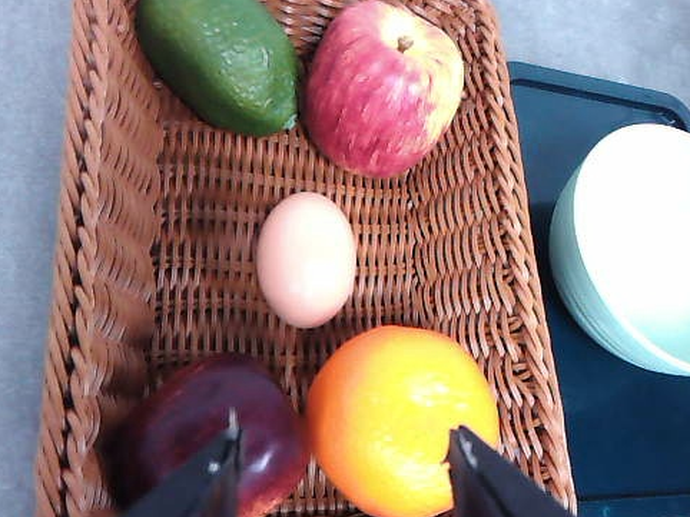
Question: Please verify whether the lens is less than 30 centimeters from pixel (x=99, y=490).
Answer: yes

